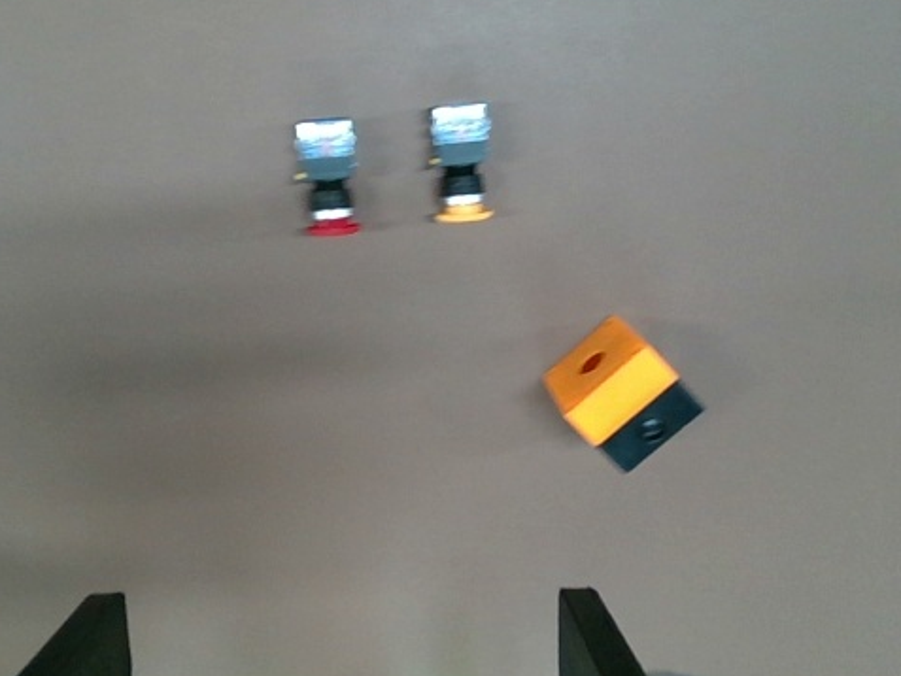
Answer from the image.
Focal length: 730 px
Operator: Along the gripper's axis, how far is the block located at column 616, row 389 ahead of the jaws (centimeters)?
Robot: 32.2cm
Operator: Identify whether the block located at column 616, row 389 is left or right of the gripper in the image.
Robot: right
